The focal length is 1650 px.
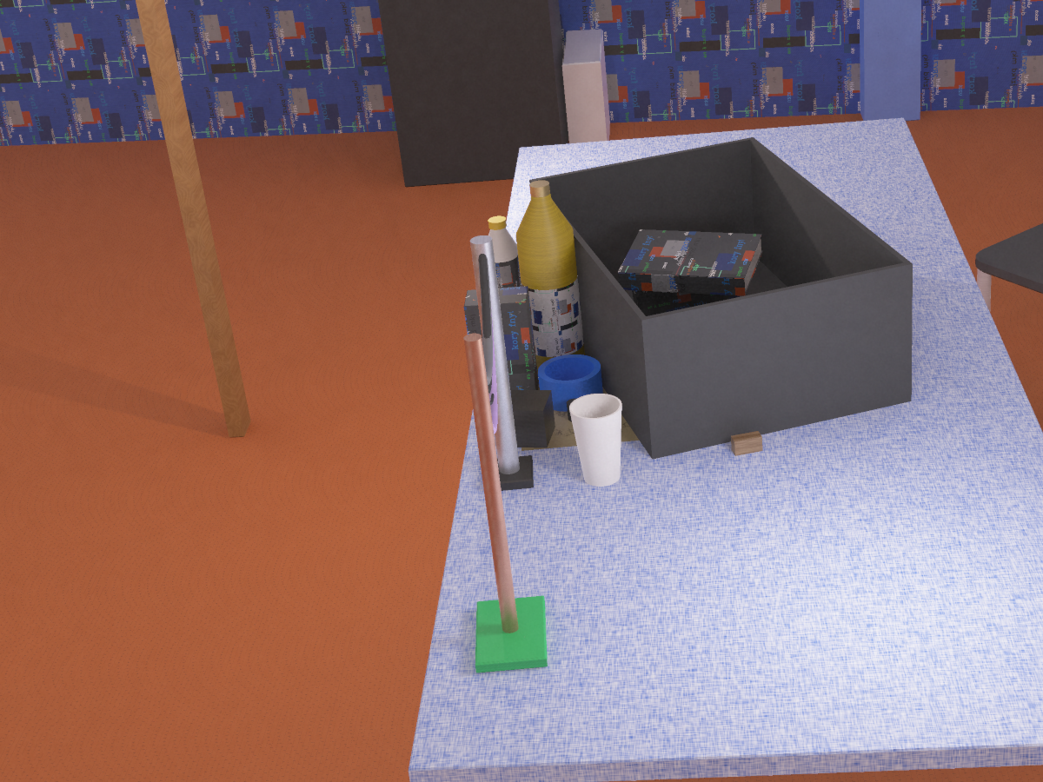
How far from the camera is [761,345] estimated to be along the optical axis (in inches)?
90.64

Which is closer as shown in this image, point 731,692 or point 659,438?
point 731,692

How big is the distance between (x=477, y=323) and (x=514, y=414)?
171 millimetres

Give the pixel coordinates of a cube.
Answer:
(533, 417)

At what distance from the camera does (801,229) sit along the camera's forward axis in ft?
8.760

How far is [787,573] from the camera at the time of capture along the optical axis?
6.752 feet

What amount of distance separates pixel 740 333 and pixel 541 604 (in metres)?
0.511

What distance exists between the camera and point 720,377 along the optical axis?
2.308 meters

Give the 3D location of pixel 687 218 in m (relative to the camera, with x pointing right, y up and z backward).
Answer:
(0.287, 0.299, -2.853)

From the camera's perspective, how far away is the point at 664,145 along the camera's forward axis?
3.476 metres

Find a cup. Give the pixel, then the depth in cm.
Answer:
[598, 437], 224.2 cm

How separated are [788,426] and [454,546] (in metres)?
0.532

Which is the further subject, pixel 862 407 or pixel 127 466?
pixel 127 466

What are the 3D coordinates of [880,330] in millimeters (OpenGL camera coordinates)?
(512, 86, -2342)

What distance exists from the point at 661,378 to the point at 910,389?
0.390m

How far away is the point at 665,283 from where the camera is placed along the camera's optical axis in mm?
2591

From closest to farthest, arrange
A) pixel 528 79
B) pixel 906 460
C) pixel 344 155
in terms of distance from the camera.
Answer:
pixel 906 460 < pixel 528 79 < pixel 344 155

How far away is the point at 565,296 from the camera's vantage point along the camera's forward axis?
8.281ft

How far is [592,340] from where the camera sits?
2.549m
